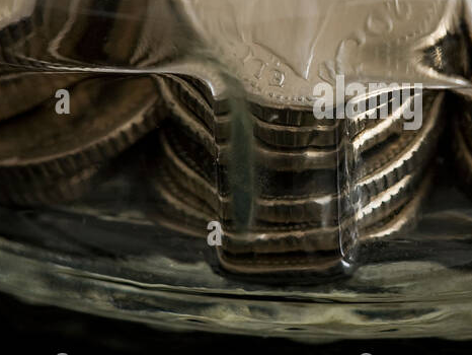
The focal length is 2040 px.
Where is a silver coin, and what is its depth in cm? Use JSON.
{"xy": [309, 11], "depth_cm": 12.6}
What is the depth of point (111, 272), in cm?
13.6
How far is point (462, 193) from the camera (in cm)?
13.5
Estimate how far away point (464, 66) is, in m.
0.127
